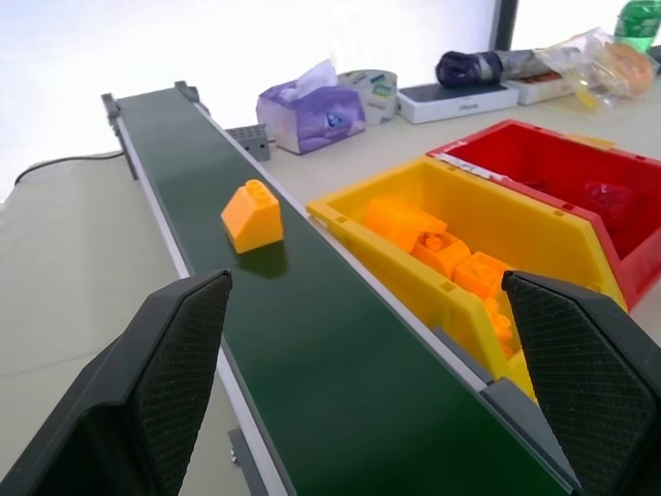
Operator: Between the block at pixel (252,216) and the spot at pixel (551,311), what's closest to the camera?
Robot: Of the block at pixel (252,216) and the spot at pixel (551,311), the lower depth value goes to the spot at pixel (551,311).
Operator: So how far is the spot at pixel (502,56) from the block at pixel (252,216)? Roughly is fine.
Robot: The distance separating the spot at pixel (502,56) and the block at pixel (252,216) is roughly 57cm.
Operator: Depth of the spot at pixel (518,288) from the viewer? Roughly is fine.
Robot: The camera is separated from the spot at pixel (518,288) by 10cm.
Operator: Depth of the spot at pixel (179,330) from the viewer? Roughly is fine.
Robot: From where the picture was taken, the spot at pixel (179,330) is about 7cm away.
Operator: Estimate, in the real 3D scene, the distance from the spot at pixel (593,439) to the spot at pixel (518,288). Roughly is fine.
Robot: A straight line from the spot at pixel (593,439) to the spot at pixel (518,288) would be 4cm long.
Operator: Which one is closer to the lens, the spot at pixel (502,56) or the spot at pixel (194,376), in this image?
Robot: When the spot at pixel (502,56) and the spot at pixel (194,376) are compared by distance to the camera, the closer is the spot at pixel (194,376).
